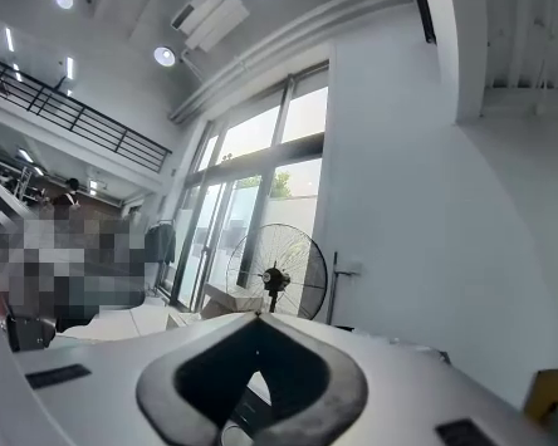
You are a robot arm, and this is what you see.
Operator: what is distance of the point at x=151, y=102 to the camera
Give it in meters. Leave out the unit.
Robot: 4.378
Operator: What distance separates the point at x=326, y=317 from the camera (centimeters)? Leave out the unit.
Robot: 127.0
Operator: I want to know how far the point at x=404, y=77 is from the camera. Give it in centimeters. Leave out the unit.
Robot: 144.1
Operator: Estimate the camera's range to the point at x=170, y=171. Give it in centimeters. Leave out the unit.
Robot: 453.9
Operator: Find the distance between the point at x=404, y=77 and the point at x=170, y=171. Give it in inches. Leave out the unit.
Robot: 205.8
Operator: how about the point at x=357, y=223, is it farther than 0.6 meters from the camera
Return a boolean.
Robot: True
